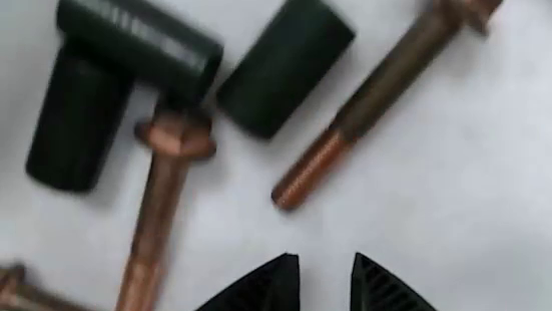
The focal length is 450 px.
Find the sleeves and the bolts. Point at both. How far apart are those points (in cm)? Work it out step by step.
Sleeves: at (287, 59), depth: about 11.2 cm
Bolts: at (386, 95), depth: about 12.3 cm
Difference in the image plane: about 2.7 cm
Depth difference = 12.3 - 11.2 = 1.1 cm
Straight-line distance = sqrt(difference in the image plane^2 + depth difference^2) = sqrt(2.7^2 + 1.1^2) = 2.9 cm
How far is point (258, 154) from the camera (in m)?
0.136
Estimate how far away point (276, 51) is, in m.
0.112
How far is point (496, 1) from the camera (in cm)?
11.0
